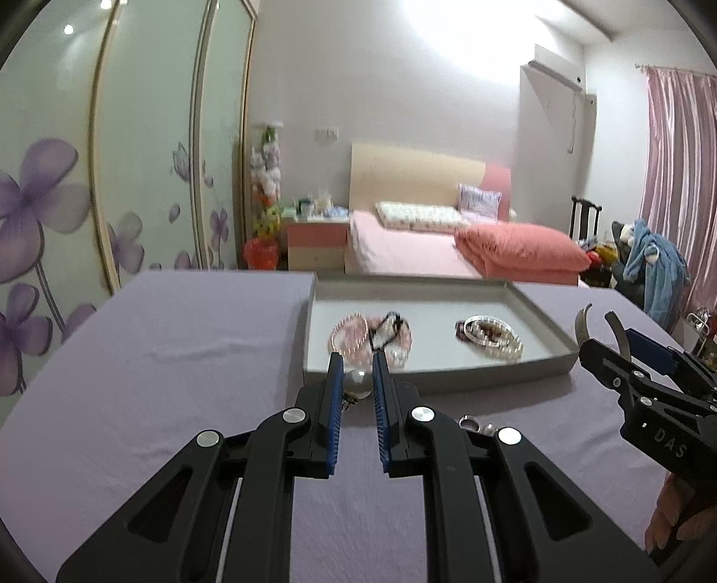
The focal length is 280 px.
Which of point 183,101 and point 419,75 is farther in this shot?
point 419,75

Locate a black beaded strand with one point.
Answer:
(388, 329)

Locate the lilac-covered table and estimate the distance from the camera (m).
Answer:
(176,387), 0.226 m

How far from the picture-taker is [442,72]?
5.801 ft

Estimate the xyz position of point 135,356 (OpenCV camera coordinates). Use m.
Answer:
(-0.261, 0.076, 0.248)

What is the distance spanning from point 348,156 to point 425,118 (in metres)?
0.73

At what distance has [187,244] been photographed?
1273 mm

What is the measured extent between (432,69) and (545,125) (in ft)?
4.20

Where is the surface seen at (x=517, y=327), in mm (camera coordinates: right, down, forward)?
(235, 53, 369)

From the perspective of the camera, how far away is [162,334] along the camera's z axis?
0.29 m

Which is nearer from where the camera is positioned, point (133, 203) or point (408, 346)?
point (408, 346)

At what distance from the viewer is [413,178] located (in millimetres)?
2112

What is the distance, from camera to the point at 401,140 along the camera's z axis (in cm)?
203.4

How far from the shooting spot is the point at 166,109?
0.82m

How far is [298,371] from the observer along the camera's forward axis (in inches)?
10.64

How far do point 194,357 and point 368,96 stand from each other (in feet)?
7.44

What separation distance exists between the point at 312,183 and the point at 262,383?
6.951 ft

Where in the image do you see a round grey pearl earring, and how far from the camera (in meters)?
(357, 384), 0.115 meters

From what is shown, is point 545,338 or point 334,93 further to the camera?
point 334,93

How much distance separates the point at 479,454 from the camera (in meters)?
0.06
